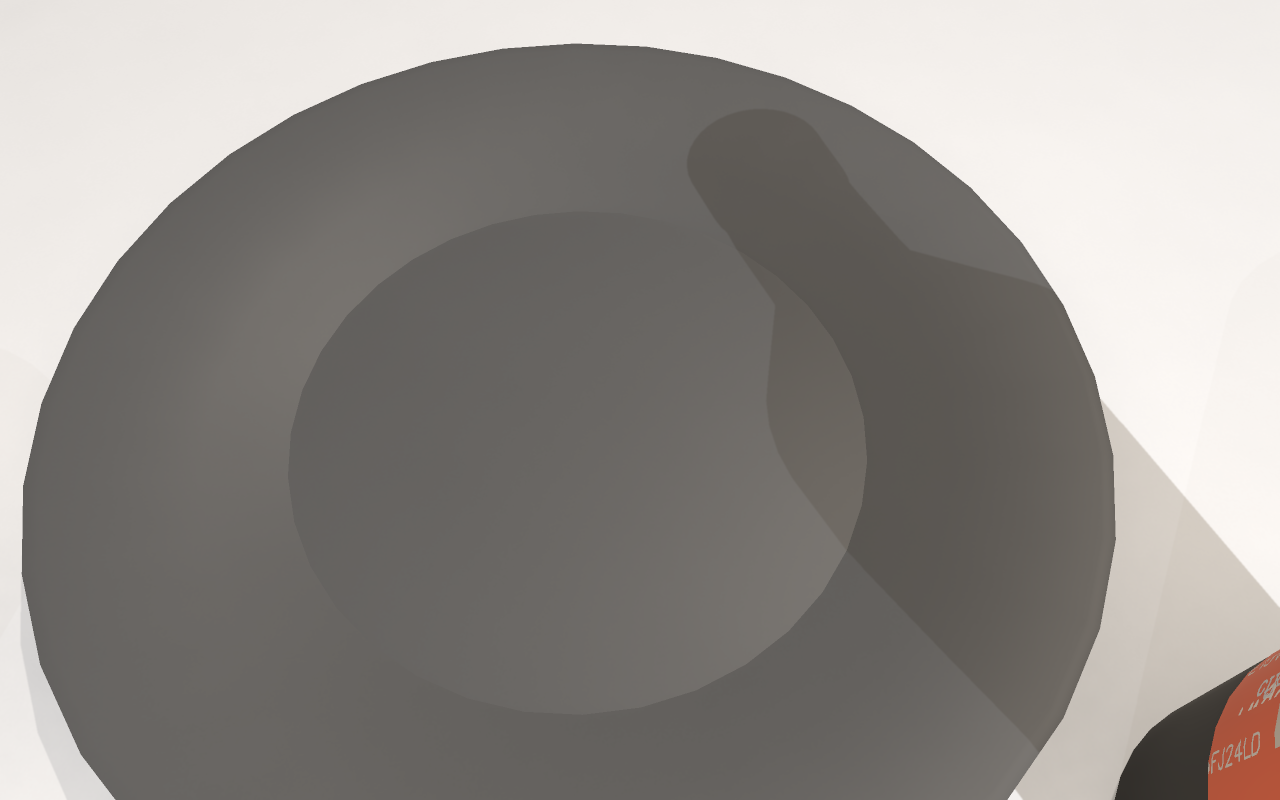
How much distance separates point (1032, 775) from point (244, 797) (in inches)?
6.24

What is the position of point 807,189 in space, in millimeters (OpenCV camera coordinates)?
(47, -59, 281)

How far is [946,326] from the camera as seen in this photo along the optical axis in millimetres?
256

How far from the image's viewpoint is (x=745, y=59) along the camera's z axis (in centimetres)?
32.8

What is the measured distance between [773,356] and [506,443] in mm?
72

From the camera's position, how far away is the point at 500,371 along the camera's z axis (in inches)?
10.12

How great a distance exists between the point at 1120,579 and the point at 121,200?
28.7cm

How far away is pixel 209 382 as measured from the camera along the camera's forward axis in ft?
0.807

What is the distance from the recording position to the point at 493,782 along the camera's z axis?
19.9 cm

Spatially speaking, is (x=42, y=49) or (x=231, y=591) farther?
(x=42, y=49)

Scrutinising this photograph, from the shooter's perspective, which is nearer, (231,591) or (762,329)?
(231,591)

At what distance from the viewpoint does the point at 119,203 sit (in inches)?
11.46

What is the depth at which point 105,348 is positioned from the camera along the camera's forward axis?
242 millimetres

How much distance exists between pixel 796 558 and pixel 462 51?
20.3cm

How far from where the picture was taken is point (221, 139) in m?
0.305

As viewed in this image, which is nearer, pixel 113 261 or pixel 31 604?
pixel 31 604

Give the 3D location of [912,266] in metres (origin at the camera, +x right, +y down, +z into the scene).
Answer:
(0.072, -0.035, 0.266)

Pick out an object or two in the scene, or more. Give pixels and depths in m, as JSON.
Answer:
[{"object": "plate", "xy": [570, 457], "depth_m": 0.244}]
